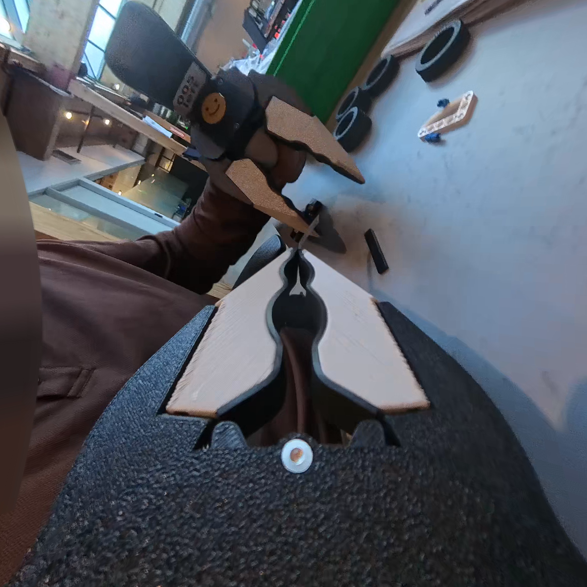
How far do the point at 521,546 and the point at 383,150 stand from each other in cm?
28.7

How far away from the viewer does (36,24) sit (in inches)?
143.84

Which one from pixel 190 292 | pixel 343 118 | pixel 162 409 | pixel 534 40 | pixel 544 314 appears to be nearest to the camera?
pixel 162 409

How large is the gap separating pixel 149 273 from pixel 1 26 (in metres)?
6.180

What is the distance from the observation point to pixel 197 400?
0.067 m

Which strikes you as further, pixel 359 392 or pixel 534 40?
pixel 534 40

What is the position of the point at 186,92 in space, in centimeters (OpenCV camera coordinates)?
(-8.7, -16.3, 21.6)

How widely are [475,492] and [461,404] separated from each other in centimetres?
2.1

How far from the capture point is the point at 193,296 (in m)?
0.387

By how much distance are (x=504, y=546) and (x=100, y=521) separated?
62mm

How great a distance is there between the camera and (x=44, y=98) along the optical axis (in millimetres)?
3894

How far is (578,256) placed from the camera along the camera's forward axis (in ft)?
0.360

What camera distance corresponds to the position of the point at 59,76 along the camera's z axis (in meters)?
3.945

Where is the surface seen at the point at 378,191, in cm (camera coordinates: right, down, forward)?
(7.7, -9.4, 24.3)

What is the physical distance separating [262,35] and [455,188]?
3401 millimetres

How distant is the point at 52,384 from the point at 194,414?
24.1 centimetres

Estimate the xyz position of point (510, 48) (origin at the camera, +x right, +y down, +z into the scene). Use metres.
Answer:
(0.148, -0.167, 0.176)

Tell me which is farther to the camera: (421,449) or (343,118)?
(343,118)

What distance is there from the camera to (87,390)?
0.240 m

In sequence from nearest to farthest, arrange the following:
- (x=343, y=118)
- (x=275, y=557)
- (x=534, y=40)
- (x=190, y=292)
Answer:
1. (x=275, y=557)
2. (x=534, y=40)
3. (x=343, y=118)
4. (x=190, y=292)

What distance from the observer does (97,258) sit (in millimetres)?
345

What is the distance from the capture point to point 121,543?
0.144 feet

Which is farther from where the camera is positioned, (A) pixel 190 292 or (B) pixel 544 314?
(A) pixel 190 292
